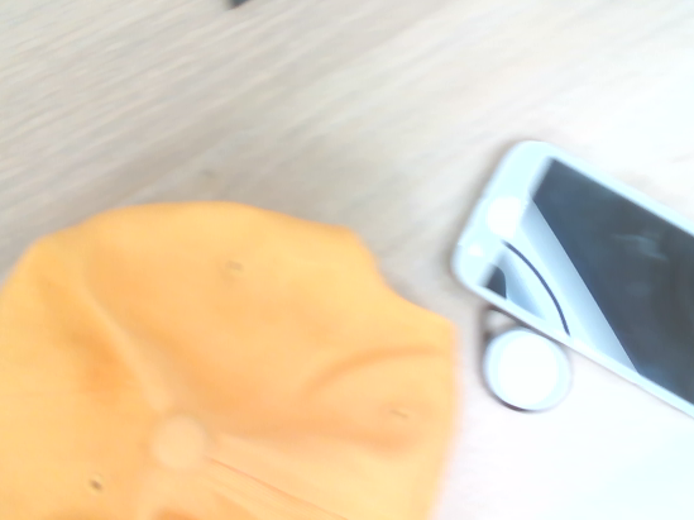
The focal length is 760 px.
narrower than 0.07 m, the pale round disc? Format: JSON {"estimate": true}
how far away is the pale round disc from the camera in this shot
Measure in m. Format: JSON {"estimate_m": 0.312}
